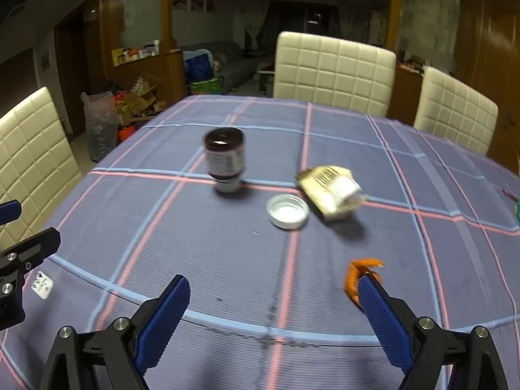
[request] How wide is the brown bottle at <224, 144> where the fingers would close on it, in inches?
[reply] 1.5
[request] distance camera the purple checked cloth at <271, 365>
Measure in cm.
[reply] 13.3
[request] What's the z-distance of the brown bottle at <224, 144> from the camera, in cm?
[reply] 20.7
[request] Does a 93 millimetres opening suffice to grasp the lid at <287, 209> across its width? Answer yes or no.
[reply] yes
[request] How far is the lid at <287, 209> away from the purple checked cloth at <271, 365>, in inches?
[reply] 5.8
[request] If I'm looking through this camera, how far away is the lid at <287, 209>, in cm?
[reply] 22.9
